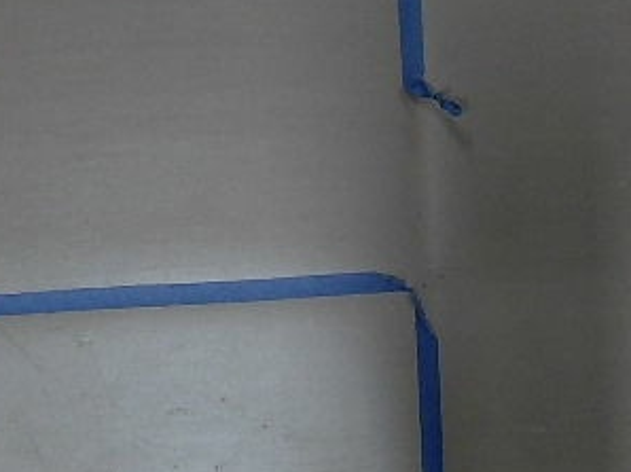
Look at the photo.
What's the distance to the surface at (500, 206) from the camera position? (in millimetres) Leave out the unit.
441
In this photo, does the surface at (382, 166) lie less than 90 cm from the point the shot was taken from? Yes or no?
yes
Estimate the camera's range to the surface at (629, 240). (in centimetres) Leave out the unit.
43.9
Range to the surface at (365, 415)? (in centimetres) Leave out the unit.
45.2
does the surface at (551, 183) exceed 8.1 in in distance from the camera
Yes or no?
yes
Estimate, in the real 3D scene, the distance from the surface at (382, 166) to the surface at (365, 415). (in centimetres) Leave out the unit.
11.6
